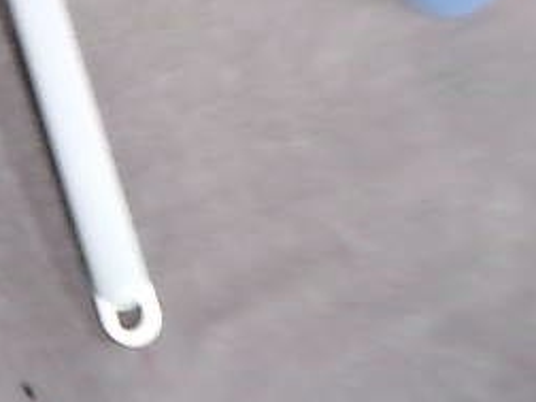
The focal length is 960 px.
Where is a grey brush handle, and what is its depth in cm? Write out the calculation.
Location: (122, 290)
Edges: (50, 142), (102, 125)
Size in the image = √((102 − 50)² + (142 − 125)²) = 55 px
Actual size ≈ 2.0 cm
Distance = focal length × actual size ÷ size in the image = 960 × 2.0 ÷ 55 = 34.9 cm
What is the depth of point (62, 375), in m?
0.328
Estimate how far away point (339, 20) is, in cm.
44.9
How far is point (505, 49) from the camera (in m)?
0.483
